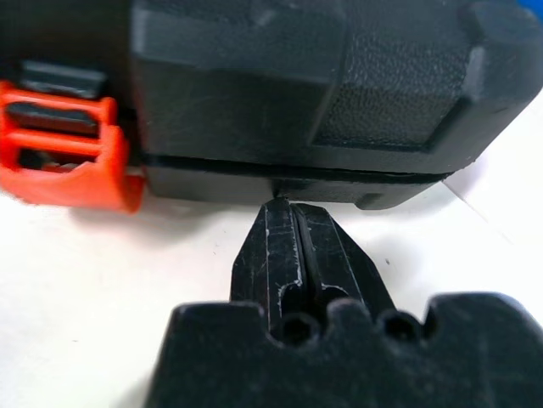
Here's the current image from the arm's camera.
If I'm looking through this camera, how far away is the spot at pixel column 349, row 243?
Around 8.4 centimetres
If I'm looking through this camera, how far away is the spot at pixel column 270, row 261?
Around 7.3 centimetres
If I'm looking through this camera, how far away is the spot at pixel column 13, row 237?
Around 9.6 centimetres
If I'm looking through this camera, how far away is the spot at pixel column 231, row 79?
Around 5.9 centimetres
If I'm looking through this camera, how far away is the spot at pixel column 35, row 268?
Around 9.4 centimetres
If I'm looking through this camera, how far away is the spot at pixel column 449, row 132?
Around 7.7 centimetres
